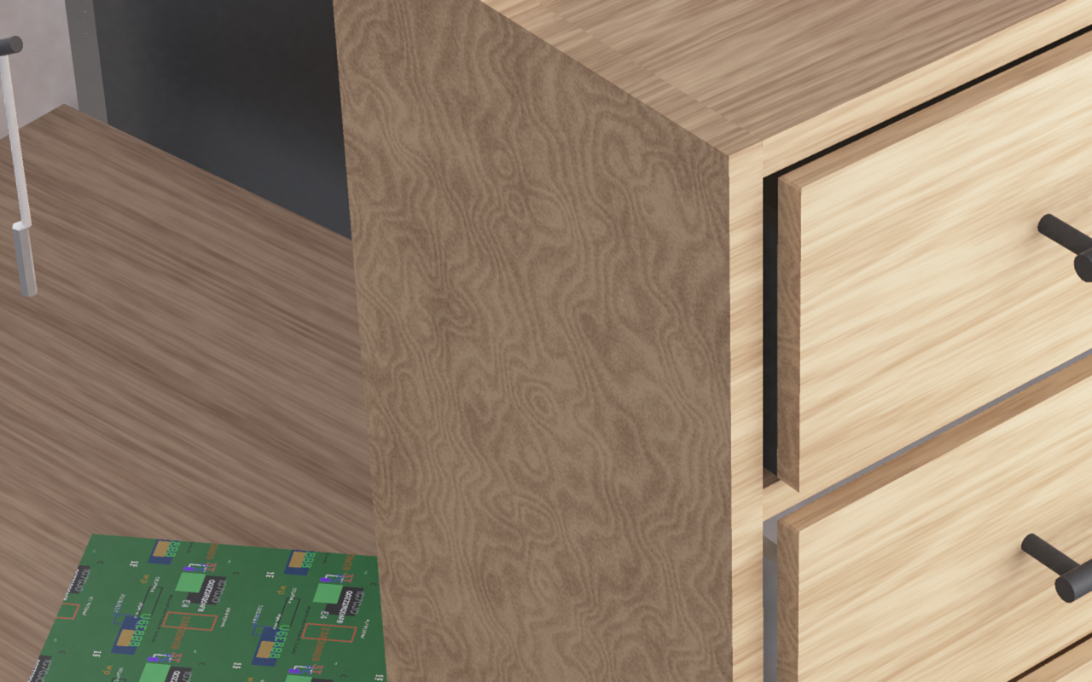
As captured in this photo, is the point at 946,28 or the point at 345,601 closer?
the point at 946,28

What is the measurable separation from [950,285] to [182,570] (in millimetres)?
779

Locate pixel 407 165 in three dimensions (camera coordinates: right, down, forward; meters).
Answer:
(-0.053, -0.067, 1.386)

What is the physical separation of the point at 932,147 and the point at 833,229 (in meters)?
0.05

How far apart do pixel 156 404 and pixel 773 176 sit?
75.2 cm

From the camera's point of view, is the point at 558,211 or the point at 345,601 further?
the point at 345,601

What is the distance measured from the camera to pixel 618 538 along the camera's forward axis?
1.36 m

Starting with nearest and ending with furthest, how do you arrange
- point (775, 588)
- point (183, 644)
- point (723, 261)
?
point (723, 261)
point (775, 588)
point (183, 644)

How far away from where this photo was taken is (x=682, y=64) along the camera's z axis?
1255 mm

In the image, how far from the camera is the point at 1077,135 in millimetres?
1301

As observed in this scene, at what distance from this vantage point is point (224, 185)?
91.58 inches

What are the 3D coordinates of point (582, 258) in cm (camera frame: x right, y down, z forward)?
(1.3, -3.0, 130.8)

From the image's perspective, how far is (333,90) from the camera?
7.535ft

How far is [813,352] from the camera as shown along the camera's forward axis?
4.138 ft

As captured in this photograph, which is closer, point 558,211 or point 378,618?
point 558,211

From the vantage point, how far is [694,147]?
121.9 centimetres

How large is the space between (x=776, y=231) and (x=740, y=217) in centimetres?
2.5

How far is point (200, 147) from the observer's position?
7.956 feet

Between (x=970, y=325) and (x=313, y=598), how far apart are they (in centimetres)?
71.5

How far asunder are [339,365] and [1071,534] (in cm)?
81.7

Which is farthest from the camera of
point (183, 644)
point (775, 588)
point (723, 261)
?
point (183, 644)

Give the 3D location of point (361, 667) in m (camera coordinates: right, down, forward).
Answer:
(-0.097, 0.172, 1.905)

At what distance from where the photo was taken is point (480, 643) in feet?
4.90
